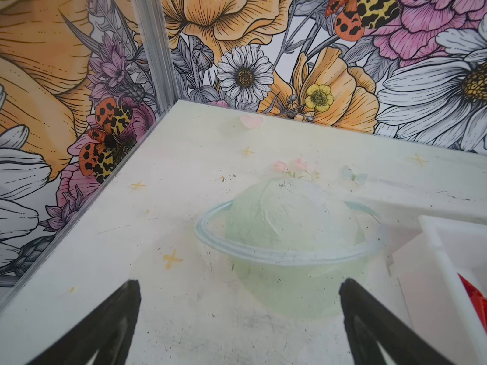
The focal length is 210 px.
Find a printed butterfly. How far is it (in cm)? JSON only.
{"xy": [99, 156], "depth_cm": 36.3}
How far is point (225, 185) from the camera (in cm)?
33.7
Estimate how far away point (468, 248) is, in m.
0.230
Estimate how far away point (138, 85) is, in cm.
42.5
